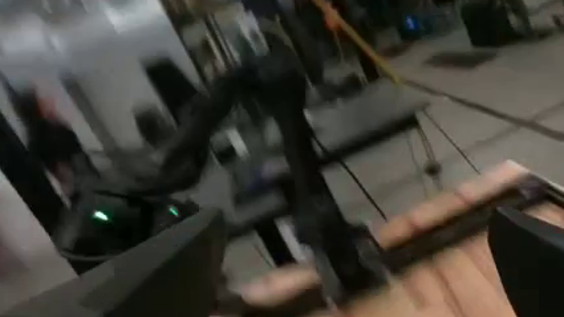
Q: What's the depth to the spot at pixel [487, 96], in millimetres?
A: 3689 mm.
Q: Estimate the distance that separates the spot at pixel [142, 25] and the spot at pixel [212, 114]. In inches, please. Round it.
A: 179 in.
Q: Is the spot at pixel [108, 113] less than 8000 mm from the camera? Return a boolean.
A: True
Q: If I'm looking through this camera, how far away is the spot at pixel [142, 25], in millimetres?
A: 4689 mm.
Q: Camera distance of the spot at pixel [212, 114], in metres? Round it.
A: 0.58 m.
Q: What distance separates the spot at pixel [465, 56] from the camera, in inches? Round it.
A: 202 in.
